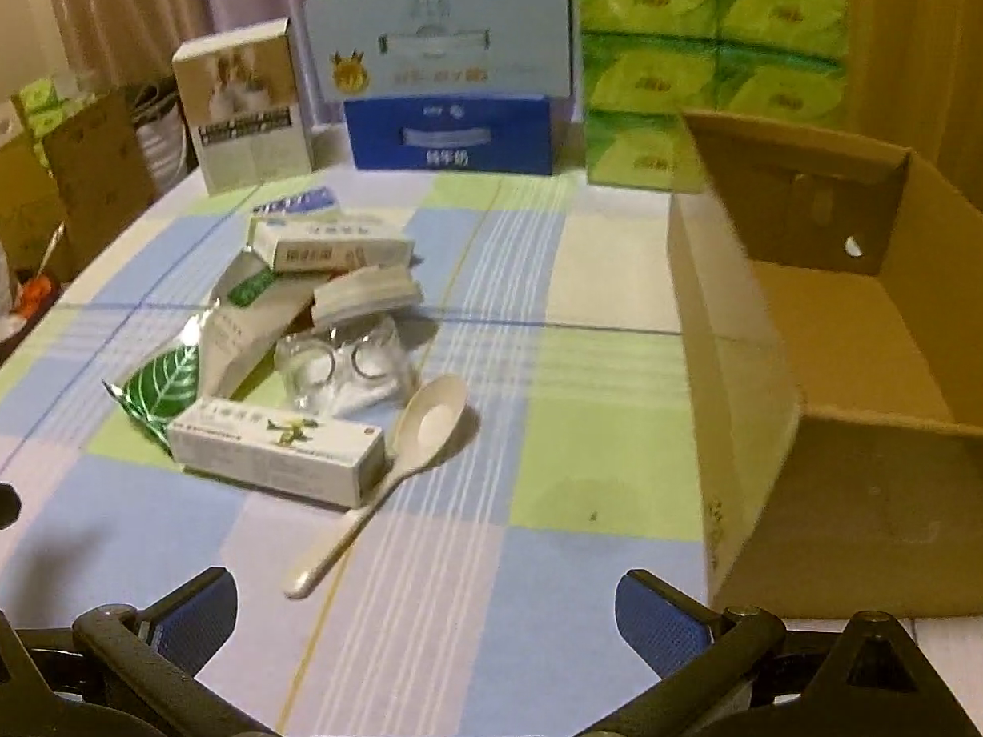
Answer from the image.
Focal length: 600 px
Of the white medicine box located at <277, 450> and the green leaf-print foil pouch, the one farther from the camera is the green leaf-print foil pouch.
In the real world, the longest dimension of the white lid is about 7.4cm.
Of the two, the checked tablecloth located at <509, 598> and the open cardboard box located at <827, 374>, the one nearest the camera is the checked tablecloth.
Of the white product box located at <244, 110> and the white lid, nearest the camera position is the white lid.
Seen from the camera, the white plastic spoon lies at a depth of 33.0cm.
